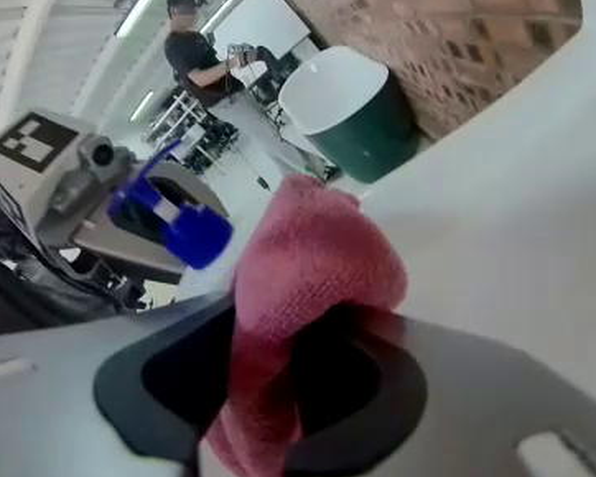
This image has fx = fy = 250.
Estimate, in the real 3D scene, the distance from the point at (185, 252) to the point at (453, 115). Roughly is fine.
956 mm
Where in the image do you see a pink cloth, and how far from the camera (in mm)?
(308, 268), 82 mm
